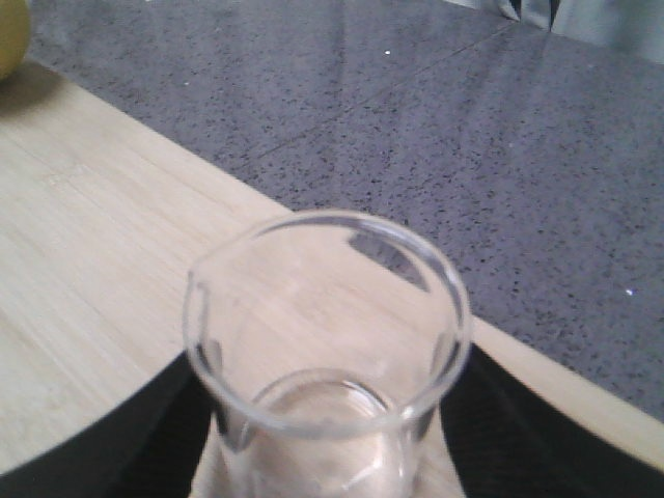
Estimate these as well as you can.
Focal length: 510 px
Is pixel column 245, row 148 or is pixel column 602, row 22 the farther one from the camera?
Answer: Looks like pixel column 602, row 22.
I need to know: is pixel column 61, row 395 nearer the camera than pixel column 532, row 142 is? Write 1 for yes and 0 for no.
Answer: 1
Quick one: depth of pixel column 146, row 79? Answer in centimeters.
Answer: Close to 32.5 cm.
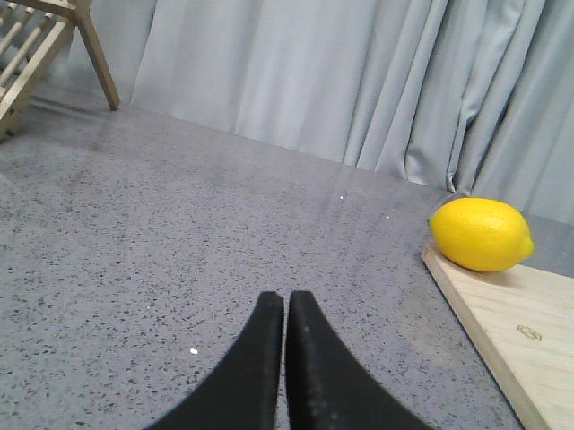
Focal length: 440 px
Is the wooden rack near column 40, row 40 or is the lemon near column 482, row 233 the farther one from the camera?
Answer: Looks like the wooden rack.
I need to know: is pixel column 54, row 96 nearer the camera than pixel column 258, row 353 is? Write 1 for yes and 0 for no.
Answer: 0
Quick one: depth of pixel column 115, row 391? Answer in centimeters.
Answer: Close to 20.6 cm.
